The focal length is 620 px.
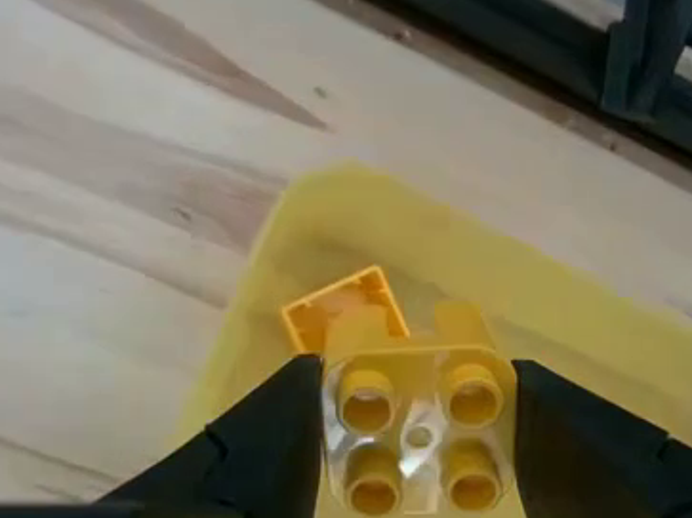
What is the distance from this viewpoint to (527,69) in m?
0.22

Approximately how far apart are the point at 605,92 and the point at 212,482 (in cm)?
19.0

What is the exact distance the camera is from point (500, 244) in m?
0.22

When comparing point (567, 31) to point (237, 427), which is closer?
point (237, 427)

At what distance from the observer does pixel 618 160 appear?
9.02 inches

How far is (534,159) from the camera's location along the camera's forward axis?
8.78 inches

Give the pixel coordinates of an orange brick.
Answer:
(342,301)

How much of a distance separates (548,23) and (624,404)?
0.14 m

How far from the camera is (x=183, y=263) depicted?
19.7 cm

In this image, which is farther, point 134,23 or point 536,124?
point 536,124

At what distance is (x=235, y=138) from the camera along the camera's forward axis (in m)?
0.20

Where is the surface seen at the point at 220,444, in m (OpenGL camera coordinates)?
(-0.015, -0.022, -0.071)

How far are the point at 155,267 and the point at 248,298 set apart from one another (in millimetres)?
30

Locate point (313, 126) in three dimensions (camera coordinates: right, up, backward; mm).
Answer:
(-11, 44, -208)

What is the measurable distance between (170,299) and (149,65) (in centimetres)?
7.5

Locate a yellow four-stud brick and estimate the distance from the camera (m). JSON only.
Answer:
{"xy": [416, 431], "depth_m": 0.099}

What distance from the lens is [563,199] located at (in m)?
0.22

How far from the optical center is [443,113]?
217 millimetres
